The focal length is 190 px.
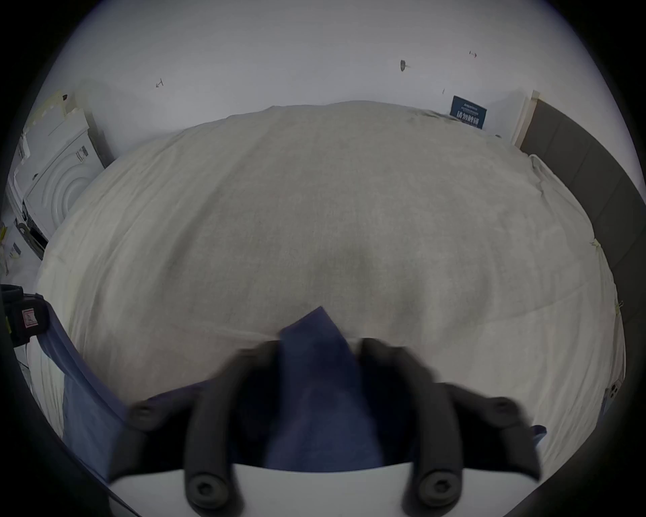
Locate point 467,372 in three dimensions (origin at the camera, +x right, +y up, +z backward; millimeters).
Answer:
(96, -75, -88)

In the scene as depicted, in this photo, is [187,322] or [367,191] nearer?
[187,322]

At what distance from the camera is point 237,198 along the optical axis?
184mm

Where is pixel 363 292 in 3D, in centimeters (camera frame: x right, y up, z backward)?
(2.7, -2.2, -12.4)

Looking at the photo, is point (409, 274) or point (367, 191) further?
point (367, 191)

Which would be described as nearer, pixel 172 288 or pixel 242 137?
pixel 172 288

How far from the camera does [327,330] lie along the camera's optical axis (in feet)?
0.366

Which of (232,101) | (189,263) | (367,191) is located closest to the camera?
(189,263)

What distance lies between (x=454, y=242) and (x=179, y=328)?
23.6cm

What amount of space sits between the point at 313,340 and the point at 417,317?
2.72 inches

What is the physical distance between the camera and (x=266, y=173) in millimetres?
210

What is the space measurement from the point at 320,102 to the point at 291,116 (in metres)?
0.270

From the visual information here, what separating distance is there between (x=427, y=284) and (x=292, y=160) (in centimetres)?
21.5

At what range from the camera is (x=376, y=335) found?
0.355 ft

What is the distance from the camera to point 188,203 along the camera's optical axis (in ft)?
0.613

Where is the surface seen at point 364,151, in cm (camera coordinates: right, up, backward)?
(5.8, 15.3, -24.1)

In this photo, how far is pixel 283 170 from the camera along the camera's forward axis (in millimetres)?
213

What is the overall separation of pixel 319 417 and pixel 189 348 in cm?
9.5

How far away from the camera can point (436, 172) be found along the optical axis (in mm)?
214

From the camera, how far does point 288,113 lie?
0.416m

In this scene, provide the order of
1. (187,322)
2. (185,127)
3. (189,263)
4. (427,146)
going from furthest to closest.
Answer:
1. (185,127)
2. (427,146)
3. (189,263)
4. (187,322)

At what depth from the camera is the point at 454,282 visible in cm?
12.5

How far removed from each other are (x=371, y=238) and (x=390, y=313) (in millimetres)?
62
